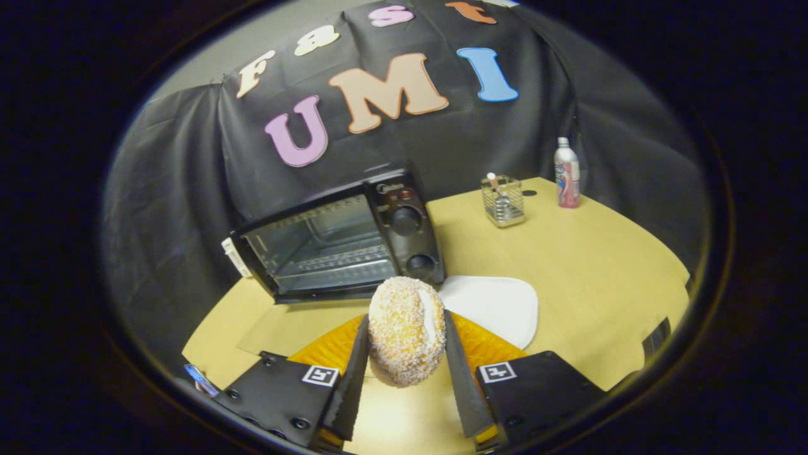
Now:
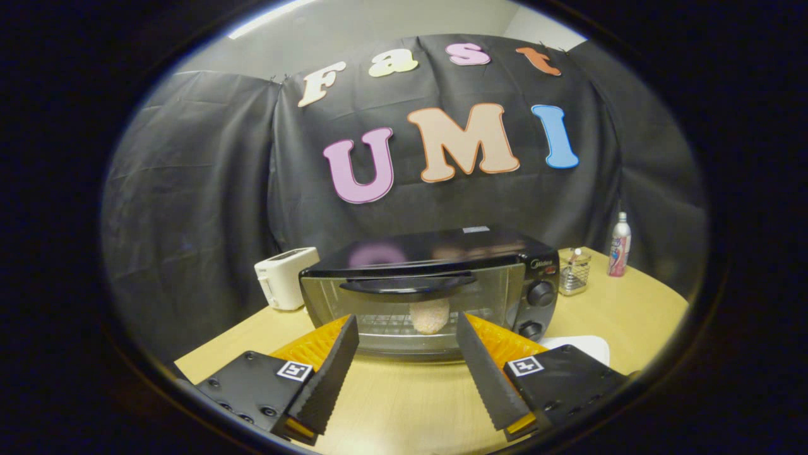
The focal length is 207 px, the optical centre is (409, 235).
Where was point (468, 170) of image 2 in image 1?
[394, 115]
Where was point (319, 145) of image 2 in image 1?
[260, 124]
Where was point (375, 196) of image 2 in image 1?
[316, 156]
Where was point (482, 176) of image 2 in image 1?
[410, 118]
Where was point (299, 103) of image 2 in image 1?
[237, 95]
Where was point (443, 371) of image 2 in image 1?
[357, 305]
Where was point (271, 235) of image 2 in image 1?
[239, 214]
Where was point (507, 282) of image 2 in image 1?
[370, 210]
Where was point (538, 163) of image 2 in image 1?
[470, 99]
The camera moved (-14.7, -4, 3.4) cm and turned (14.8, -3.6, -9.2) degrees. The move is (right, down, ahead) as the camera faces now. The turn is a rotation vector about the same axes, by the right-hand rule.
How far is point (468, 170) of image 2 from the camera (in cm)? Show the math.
Match in image 1: (394, 115)
Lens distortion: too large to triangulate
Depth ≈ 63.2 cm
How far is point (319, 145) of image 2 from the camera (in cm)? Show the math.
Match in image 1: (260, 124)
Lens distortion: too large to triangulate
Depth ≈ 72.9 cm
